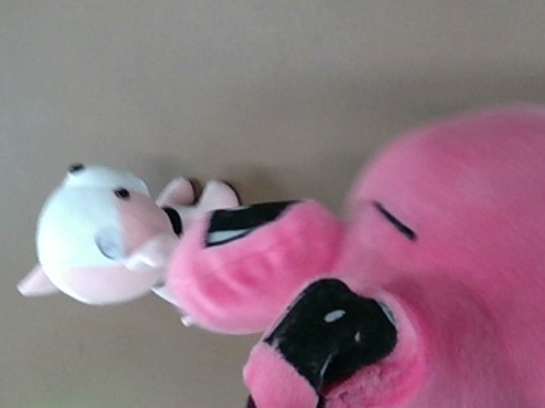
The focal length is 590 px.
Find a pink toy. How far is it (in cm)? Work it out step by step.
Location: (104, 236)
Edge pixels: (120, 301), (137, 177)
Apparent size = √((137 - 120)² + (301 - 177)²) = 125 px
Real size ≈ 10.0 cm
Depth = focal length · real size / apparent size = 590 · 10.0 / 125 = 47.2 cm
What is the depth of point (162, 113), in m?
0.584
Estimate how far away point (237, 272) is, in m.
0.181
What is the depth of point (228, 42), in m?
0.522
